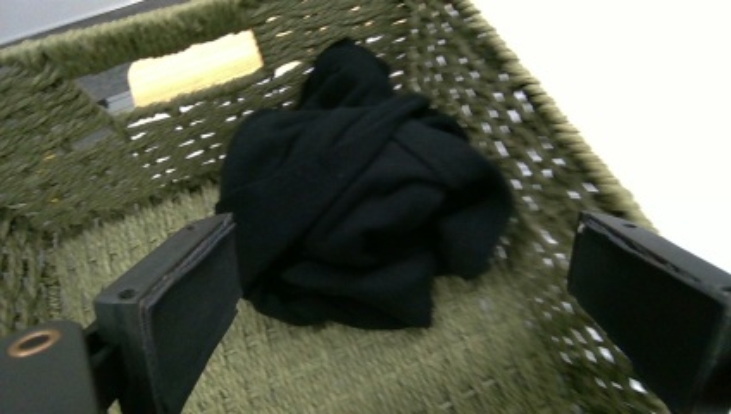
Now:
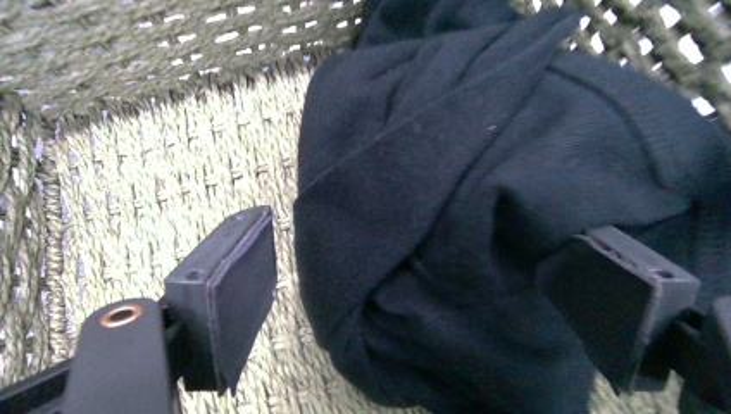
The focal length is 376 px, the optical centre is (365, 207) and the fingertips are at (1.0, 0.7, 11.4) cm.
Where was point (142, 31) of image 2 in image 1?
[129, 160]
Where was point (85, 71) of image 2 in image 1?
[82, 193]
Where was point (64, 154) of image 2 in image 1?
[63, 259]
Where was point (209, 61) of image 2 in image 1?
[181, 172]
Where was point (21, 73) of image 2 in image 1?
[32, 201]
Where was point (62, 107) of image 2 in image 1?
[61, 221]
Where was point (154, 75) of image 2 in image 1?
[137, 187]
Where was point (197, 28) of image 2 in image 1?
[171, 152]
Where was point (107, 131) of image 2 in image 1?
[99, 236]
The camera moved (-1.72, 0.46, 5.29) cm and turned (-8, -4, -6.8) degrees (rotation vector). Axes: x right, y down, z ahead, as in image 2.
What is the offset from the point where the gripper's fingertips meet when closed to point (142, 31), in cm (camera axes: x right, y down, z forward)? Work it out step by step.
Same point in image 1: (129, 160)
Lens distortion: small
Without the rotation = (129, 160) rotated by (8, 4, 6.8) degrees = (167, 82)
Parallax in y = 82 − 31 = 51 px
Pixels from centre = 82 − 207 = -125 px
Depth = (focal length × move down − pixels from centre × move ahead) / parallax = (376 × 0.46 − (-125) × 5.29) / 51 = (172.96 − (-661.25)) / 51 = 834.21 / 51 = 16.4 cm
Right of the camera ≈ -9.9 cm
Down from the camera ≈ -7.8 cm
Offset = (right, down, depth) − fingertips = (-9.9, -7.8, 16.4) − (1.0, 0.7, 11.4) = (-10.9, -8.5, 5.0) cm
Is that point where the fingertips would close? no
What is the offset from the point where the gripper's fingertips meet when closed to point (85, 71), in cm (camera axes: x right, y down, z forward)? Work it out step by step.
Same point in image 1: (82, 193)
Lens distortion: small
Without the rotation = (82, 193) rotated by (8, 4, 6.8) degrees = (122, 111)
Parallax in y = 111 − 71 = 40 px
Pixels from centre = 111 − 207 = -96 px
Depth = (focal length × move down − pixels from centre × move ahead) / parallax = (376 × 0.46 − (-96) × 5.29) / 40 = (172.96 − (-507.84)) / 40 = 680.8 / 40 = 17.0 cm
Right of the camera ≈ -12.9 cm
Down from the camera ≈ -6.2 cm
Offset = (right, down, depth) − fingertips = (-12.9, -6.2, 17.0) − (1.0, 0.7, 11.4) = (-13.9, -6.9, 5.6) cm
Is that point where the fingertips would close? no
